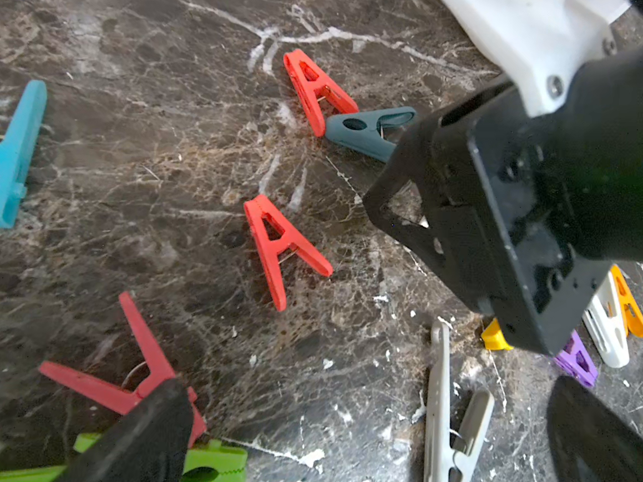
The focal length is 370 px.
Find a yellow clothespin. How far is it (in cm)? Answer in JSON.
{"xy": [631, 312], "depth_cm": 26.8}
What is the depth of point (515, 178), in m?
0.102
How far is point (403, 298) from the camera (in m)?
0.199
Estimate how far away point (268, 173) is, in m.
0.188
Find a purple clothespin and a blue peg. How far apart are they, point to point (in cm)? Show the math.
Purple clothespin: pixel (576, 363), depth ~ 22.4 cm
Blue peg: pixel (354, 130), depth ~ 21.1 cm
Difference in the image plane ~ 18.5 cm
Depth difference = 22.4 - 21.1 = 1.3 cm
Straight-line distance = sqrt(difference in the image plane**2 + depth difference**2) = sqrt(18.5**2 + 1.3**2) = 18.5 cm
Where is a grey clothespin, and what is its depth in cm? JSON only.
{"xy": [446, 458], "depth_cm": 16.7}
